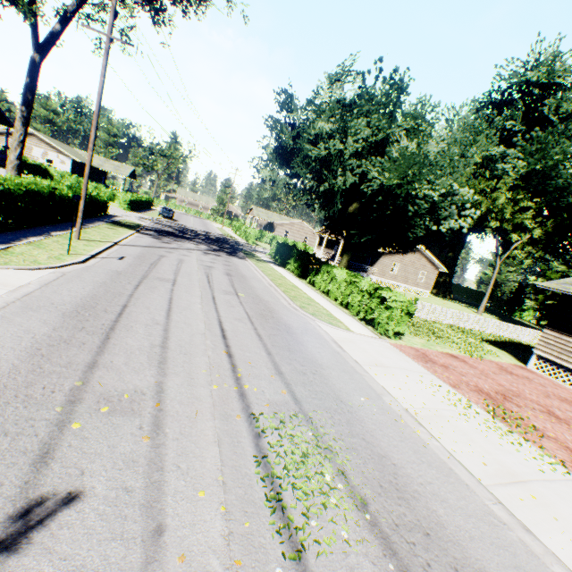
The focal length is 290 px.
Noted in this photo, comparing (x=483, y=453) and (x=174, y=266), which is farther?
(x=174, y=266)

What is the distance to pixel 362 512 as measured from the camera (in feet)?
12.8

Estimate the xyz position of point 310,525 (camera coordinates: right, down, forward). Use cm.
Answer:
(30, 294, 350)

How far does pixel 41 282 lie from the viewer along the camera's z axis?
8008 millimetres

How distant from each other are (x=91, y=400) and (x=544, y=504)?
792cm

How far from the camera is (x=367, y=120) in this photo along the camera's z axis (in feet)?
48.3

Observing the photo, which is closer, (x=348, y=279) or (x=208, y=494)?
(x=208, y=494)

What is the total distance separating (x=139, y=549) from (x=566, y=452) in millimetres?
9977

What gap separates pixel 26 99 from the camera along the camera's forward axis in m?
15.5

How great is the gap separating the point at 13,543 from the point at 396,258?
40.4 m

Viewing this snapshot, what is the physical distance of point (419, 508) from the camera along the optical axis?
13.9 feet

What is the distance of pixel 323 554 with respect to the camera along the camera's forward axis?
3225mm

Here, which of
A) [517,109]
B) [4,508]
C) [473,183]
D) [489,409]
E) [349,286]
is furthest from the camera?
[517,109]

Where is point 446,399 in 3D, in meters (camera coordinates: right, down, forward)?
(4.69, 3.30, 8.36)

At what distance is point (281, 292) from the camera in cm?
1568

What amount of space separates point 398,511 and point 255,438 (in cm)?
230

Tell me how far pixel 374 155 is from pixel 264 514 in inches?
654

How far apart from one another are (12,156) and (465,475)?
78.4 ft

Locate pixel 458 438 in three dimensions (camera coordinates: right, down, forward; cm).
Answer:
(387, 341, 641)

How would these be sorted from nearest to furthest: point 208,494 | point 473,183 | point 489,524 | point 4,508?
point 4,508
point 208,494
point 489,524
point 473,183

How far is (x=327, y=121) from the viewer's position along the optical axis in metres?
16.0

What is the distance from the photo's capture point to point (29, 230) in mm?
12922

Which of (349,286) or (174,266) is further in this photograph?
(349,286)
